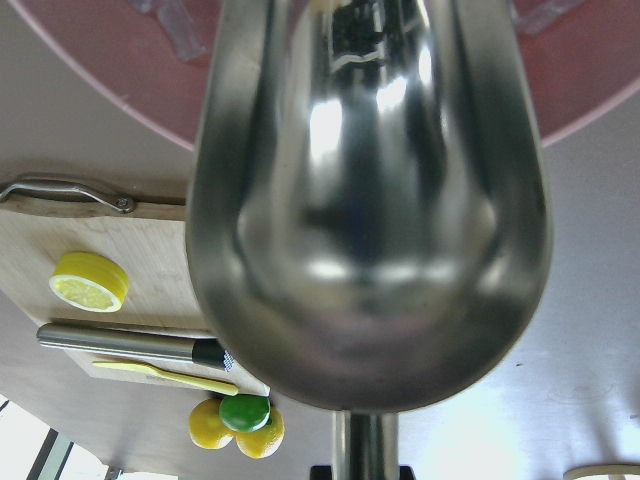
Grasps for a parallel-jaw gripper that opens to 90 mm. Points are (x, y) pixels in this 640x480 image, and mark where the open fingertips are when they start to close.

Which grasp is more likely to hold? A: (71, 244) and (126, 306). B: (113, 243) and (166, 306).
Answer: A

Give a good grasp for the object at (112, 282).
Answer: [[44, 258], [139, 296]]

